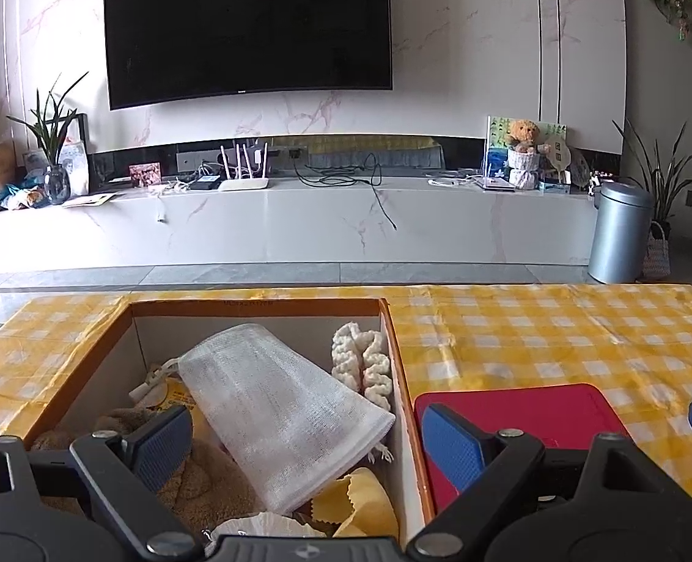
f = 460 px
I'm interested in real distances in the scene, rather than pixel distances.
What is the direct line distance between the point at (161, 255) and the point at (248, 196)? 0.45m.
what depth is the point at (161, 255) at 1.77m.
distance from the point at (574, 336) to the point at (412, 18)? 1.60m.
Of the point at (618, 63) and the point at (574, 336), which sits deeper in the scene? The point at (618, 63).
From this vantage point, how far off is the point at (23, 231)? 1.69m.
Work out how far the point at (225, 215) is from the point at (23, 231). 0.99m.
